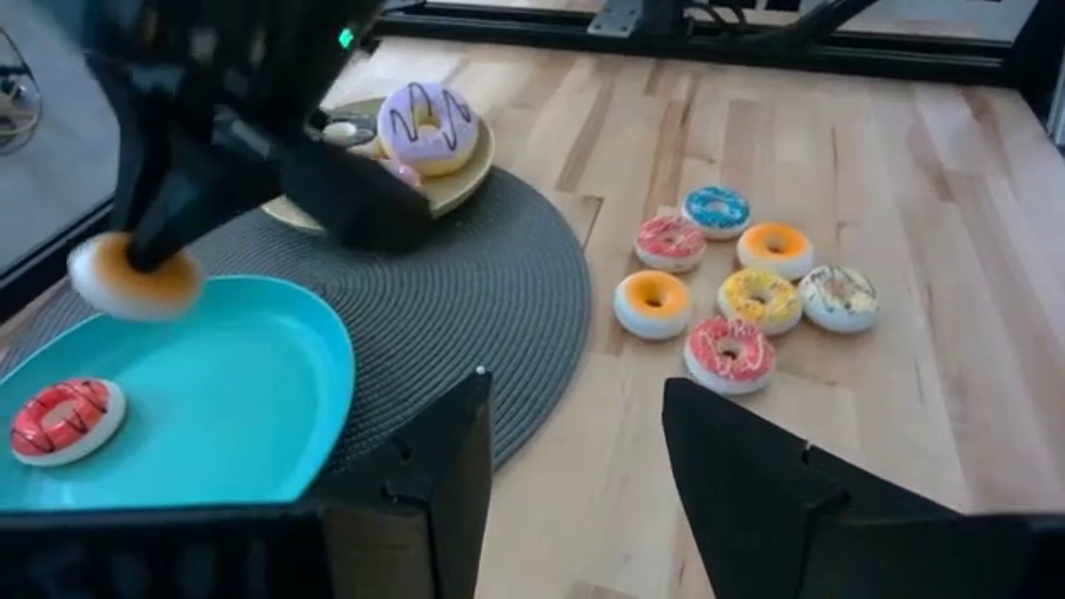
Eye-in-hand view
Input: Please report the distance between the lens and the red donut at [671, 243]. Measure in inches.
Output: 14.6 in
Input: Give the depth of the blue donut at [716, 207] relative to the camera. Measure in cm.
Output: 39.3 cm
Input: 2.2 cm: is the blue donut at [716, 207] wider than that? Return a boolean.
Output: True
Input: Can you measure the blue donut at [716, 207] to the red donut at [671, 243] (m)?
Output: 0.054 m
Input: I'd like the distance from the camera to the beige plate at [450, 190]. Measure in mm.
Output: 433 mm
